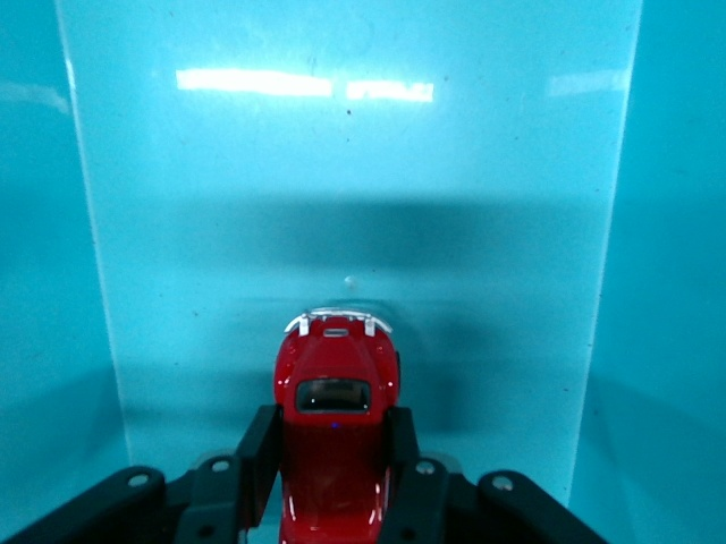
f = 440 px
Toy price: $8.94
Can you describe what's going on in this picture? A black two-fingered gripper is holding a red toy car with a silver bumper. Around it are smooth, glossy blue surfaces that look like the inside of a bin, with bright light reflecting near the top.
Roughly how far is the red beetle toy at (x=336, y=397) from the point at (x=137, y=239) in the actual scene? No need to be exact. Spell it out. eleven centimetres
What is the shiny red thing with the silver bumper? A toy car
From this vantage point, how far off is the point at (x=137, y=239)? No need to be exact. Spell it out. nineteen centimetres
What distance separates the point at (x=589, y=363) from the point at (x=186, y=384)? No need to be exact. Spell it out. nineteen centimetres
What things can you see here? A red toy car, black gripper fingers, a blue bin-like container
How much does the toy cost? The toy costs $8.94.
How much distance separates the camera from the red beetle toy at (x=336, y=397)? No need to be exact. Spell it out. fifteen centimetres
